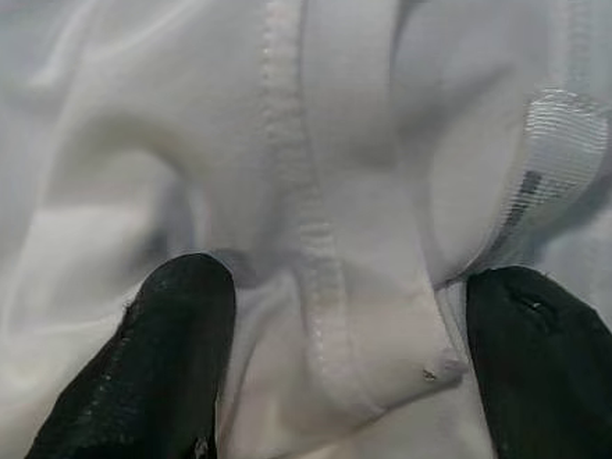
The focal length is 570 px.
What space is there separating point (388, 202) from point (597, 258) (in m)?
0.04

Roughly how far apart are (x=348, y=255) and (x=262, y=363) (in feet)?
0.08

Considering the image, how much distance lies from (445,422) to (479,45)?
6.1 centimetres

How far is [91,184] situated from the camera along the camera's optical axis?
0.10m

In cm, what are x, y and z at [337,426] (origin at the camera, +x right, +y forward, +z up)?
(0.5, 9.5, -3.4)

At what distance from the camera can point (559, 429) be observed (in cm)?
6.9

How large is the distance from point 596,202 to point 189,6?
0.08 metres

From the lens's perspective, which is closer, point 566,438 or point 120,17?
point 566,438

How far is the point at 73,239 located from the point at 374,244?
0.06m

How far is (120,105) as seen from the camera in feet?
0.31

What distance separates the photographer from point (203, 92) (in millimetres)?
88

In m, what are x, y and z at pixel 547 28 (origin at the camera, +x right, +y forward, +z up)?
(0.040, 0.094, 0.033)

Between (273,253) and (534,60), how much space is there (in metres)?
0.05

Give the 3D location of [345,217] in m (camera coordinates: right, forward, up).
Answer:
(0.006, 0.090, 0.002)

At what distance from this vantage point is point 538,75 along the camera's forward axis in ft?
0.30

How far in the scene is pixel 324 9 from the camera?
0.08 metres

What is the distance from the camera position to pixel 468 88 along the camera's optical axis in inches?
3.56

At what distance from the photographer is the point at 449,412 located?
90mm

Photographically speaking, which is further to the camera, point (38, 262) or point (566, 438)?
point (38, 262)

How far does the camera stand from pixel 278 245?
0.10 meters
